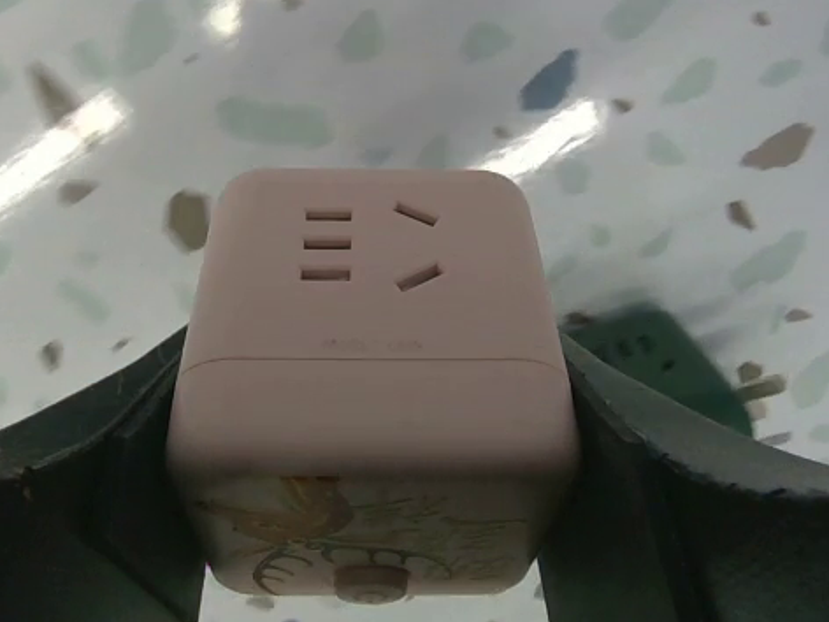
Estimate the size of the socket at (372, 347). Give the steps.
Actual size ≈ 7.4 cm
Edges: (372, 171), (372, 601)
Apparent size = 601 − 171 = 430 px
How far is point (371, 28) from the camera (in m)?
0.184
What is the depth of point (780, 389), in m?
0.238
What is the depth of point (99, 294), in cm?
21.3
